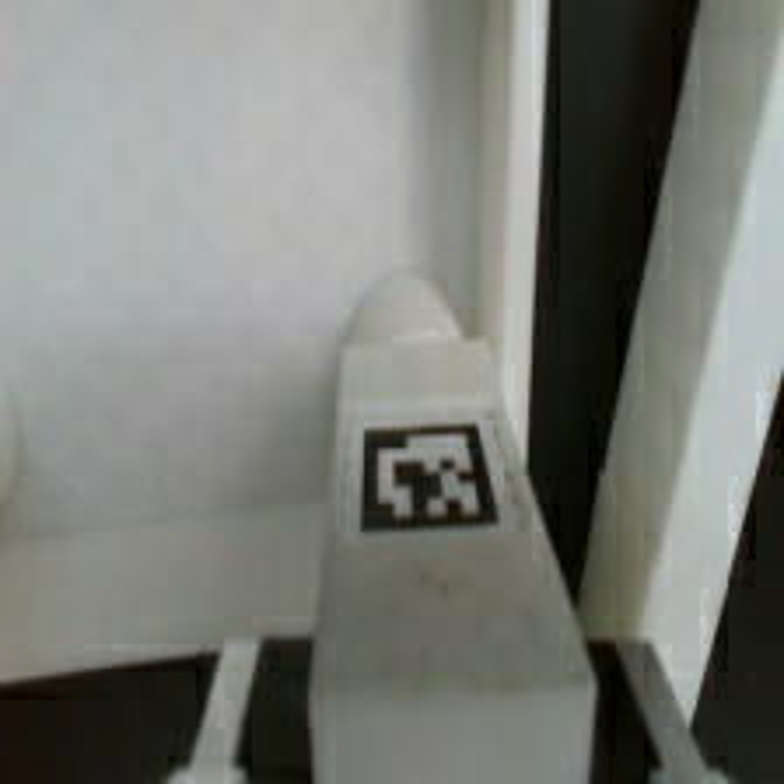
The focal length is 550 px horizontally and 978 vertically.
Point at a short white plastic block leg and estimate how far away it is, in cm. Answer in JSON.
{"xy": [449, 649], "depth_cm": 6.5}
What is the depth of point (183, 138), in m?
0.14
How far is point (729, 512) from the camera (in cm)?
13.9
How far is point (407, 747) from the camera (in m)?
0.06
